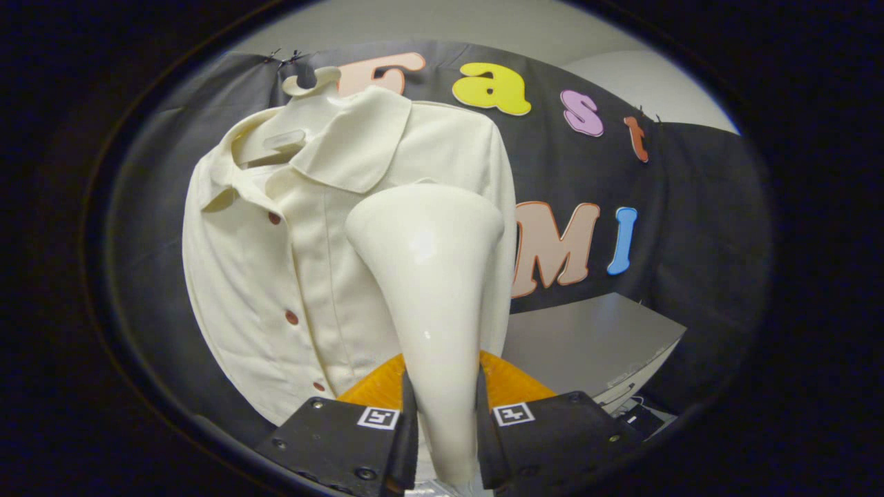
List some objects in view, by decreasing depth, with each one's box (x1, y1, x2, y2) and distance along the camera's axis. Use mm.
1. blue letter: [607, 207, 637, 275], 659 mm
2. orange letter: [511, 202, 600, 298], 598 mm
3. cream button jacket: [182, 86, 517, 425], 156 mm

